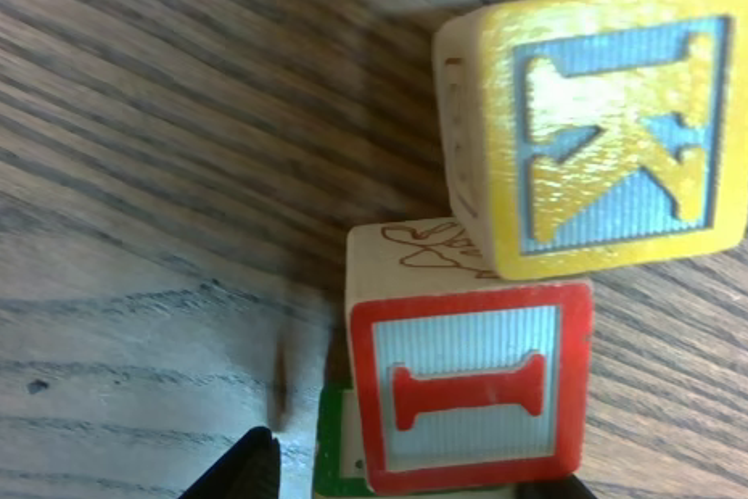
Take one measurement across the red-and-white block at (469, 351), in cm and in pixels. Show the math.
Physical size ~ 3.0 cm
Opposite edges: (352, 362), (590, 340)
Size in pixels = sqrt((590 - 352)**2 + (362 - 340)**2) = 239 px
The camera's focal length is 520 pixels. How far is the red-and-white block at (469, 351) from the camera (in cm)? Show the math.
Distance from the camera = focal length * physical size / size in pixels = 520 * 3.0 / 239 = 6.5 cm
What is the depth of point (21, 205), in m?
0.085
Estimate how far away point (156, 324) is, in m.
0.094
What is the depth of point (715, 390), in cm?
10.5
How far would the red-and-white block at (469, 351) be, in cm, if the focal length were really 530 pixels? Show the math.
Distance from the camera = focal length * physical size / size in pixels = 530 * 3.0 / 239 = 6.7 cm
